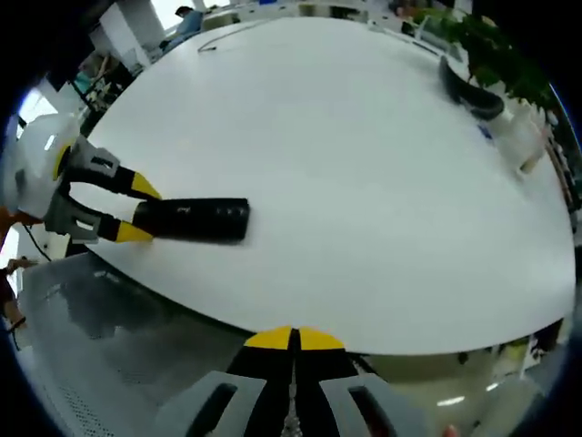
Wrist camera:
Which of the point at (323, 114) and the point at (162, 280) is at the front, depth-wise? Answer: the point at (162, 280)
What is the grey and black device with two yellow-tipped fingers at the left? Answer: A robot gripper
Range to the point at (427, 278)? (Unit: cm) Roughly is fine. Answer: 15 cm
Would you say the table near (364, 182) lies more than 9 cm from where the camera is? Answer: yes
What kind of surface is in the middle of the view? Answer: It is a smooth white tabletop with a curved edge.
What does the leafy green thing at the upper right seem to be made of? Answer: It seems to be made of plant leaves, either real or artificial.
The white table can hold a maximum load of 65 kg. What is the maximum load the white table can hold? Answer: The white table can hold a maximum load of 65 kg.
